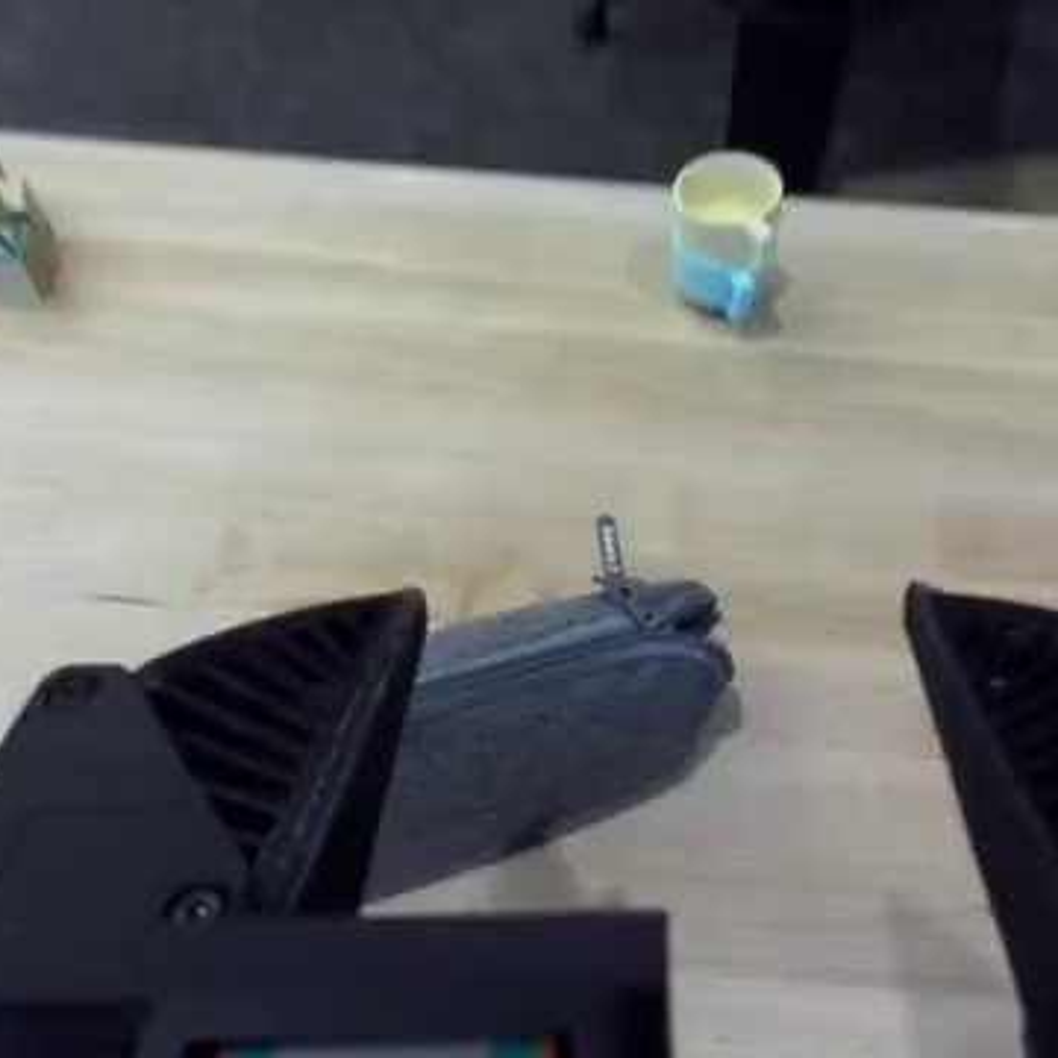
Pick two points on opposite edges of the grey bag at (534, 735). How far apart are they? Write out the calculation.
Actual size ≈ 9.3 cm
Edges: (458, 624), (592, 821)
Size in pixels = √((592 - 458)² + (821 - 624)²) = 238 px
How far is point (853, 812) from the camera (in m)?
0.435
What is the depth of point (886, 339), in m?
0.592
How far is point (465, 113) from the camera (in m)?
2.156
